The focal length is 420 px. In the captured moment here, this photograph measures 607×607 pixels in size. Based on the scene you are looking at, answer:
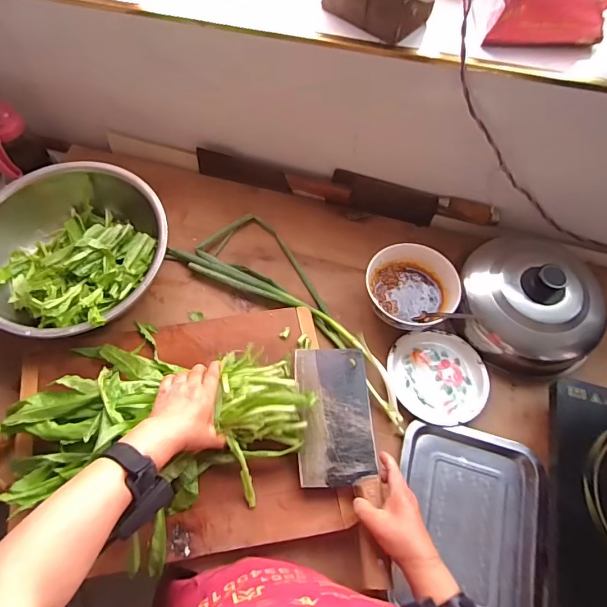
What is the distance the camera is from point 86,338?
629 millimetres

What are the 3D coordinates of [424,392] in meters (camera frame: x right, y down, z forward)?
(0.177, 0.132, 0.649)

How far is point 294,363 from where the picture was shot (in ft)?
2.038

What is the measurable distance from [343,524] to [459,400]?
24.6 centimetres

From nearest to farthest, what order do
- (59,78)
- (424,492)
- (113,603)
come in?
(424,492)
(59,78)
(113,603)

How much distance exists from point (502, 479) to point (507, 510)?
37 millimetres

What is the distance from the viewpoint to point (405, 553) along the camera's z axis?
1.534ft

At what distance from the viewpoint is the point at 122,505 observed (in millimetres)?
394

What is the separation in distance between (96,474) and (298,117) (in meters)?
0.730

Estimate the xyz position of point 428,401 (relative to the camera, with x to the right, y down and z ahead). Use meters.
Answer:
(0.181, 0.143, 0.642)

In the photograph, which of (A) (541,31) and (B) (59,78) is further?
(B) (59,78)

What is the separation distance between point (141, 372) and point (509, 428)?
1.732ft

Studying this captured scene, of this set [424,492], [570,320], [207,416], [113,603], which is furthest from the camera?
[113,603]

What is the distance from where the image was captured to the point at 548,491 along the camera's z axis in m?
0.571

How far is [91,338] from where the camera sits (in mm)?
633

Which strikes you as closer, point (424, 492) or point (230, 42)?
point (424, 492)

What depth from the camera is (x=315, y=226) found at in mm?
779

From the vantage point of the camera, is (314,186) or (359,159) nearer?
(314,186)

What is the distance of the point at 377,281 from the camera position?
69.4 cm

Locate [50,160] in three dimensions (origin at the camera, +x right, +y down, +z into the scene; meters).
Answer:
(-0.502, -0.282, 0.799)

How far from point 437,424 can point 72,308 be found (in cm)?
54.2

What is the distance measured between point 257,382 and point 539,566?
0.413m

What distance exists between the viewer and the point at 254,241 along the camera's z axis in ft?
2.447
